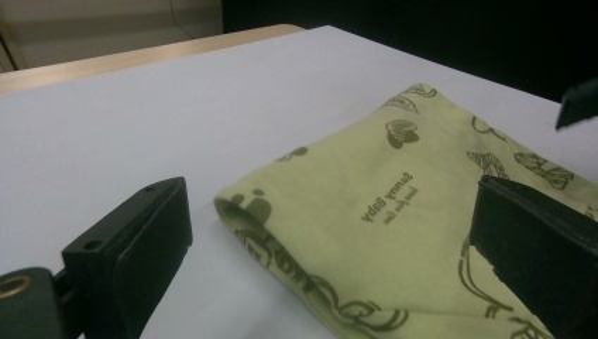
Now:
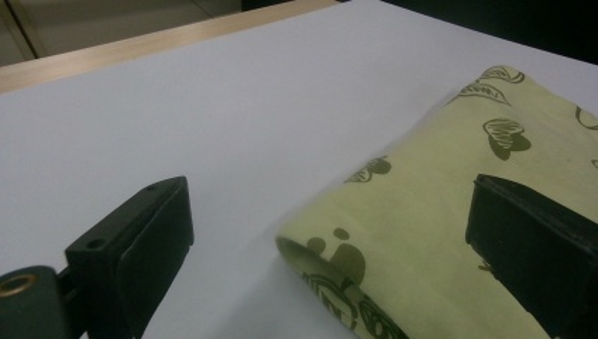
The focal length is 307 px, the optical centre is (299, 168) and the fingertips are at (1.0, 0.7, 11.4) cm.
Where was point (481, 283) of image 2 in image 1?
[360, 228]
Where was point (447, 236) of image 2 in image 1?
[340, 196]
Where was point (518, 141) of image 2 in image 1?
[409, 136]
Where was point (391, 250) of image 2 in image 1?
[295, 204]
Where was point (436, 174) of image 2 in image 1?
[341, 156]
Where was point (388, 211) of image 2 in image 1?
[298, 179]
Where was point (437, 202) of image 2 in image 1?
[338, 175]
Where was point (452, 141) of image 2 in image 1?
[359, 134]
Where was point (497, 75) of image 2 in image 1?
[414, 91]
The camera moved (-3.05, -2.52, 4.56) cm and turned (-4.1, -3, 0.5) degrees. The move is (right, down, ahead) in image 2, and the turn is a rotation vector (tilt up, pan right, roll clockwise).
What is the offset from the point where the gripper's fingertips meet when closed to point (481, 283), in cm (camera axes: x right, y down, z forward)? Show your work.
Same point in image 1: (360, 228)
Lens distortion: small
With the camera's turn undone = (360, 228) rotated by (4.1, 3, -0.5) degrees = (377, 205)
Shift in x = 377 - 481 = -104 px
Pixels from centre = 377 - 299 = 78 px
Depth = (focal length * move right - pixels from centre * move ahead) / shift = (307 * (-3.05) - 78 * 4.56) / (-104) = (-936.35 - 355.68) / (-104) = -1292.03 / (-104) = 12.4 cm
Right of the camera = (x - centre x) * depth / focal length = (481 - 299) * 12.4 / 307 = 7.4 cm
Down from the camera = (y - centre y) * depth / focal length = (283 - 168) * 12.4 / 307 = 4.6 cm
Offset = (right, down, depth) - fingertips = (7.4, 4.6, 12.4) - (1.0, 0.7, 11.4) = (6.4, 3.9, 1.0) cm
Between the fingers? no
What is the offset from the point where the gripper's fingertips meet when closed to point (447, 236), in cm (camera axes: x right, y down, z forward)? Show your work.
Same point in image 1: (340, 196)
Lens distortion: small
With the camera's turn undone = (340, 196) rotated by (4.1, 3, -0.5) degrees = (356, 174)
Shift in x = 356 - 447 = -91 px
Pixels from centre = 356 - 299 = 57 px
Depth = (focal length * move right - pixels from centre * move ahead) / shift = (307 * (-3.05) - 57 * 4.56) / (-91) = (-936.35 - 259.92) / (-91) = -1196.27 / (-91) = 13.1 cm
Right of the camera = (x - centre x) * depth / focal length = (447 - 299) * 13.1 / 307 = 6.3 cm
Down from the camera = (y - centre y) * depth / focal length = (236 - 168) * 13.1 / 307 = 2.9 cm
Offset = (right, down, depth) - fingertips = (6.3, 2.9, 13.1) - (1.0, 0.7, 11.4) = (5.3, 2.2, 1.7) cm
Between the fingers? no
